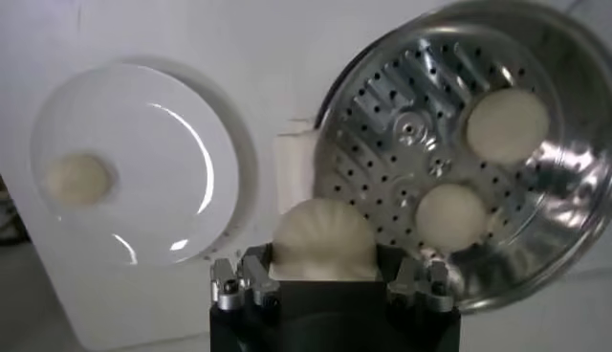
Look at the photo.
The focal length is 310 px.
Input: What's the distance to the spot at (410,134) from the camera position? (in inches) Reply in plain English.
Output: Roughly 13.6 in from the viewpoint.
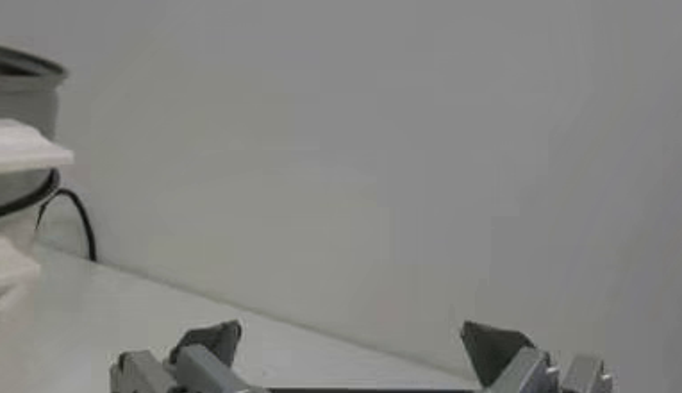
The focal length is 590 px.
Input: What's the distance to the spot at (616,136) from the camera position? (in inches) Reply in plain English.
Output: Roughly 19.6 in from the viewpoint.
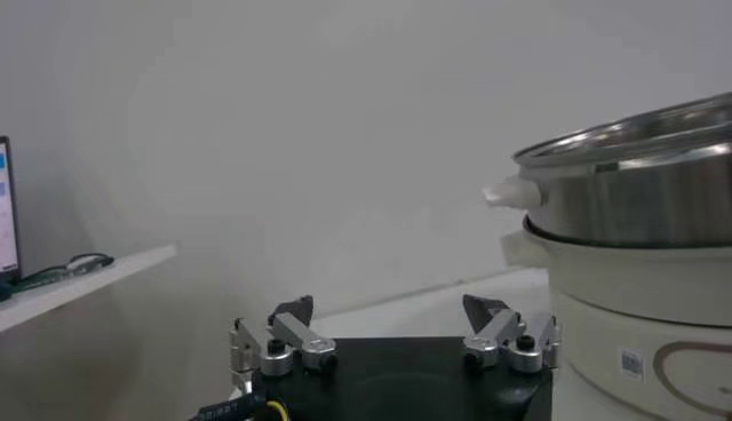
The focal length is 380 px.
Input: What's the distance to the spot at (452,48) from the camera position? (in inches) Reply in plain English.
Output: Roughly 24.1 in from the viewpoint.
